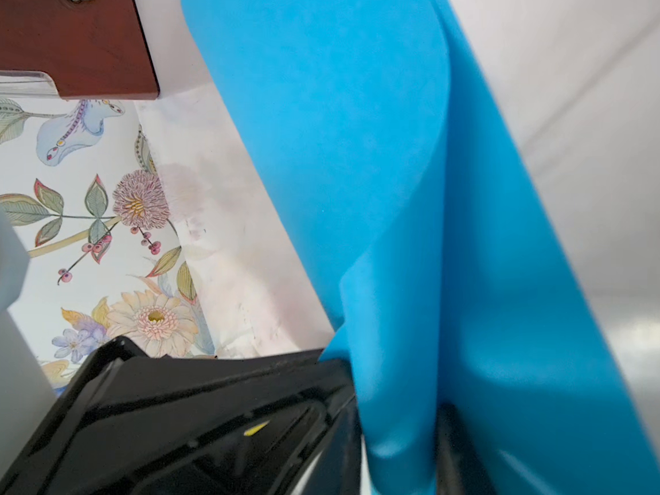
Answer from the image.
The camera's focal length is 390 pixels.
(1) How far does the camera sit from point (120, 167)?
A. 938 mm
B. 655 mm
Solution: B
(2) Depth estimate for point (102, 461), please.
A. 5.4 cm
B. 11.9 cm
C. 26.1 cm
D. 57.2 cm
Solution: B
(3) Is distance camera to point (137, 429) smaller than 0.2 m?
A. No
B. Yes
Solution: B
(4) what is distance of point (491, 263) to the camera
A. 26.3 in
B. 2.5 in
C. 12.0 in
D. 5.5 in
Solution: B
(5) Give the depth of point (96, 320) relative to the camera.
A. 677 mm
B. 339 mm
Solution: A
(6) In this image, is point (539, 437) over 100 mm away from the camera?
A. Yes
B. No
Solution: B
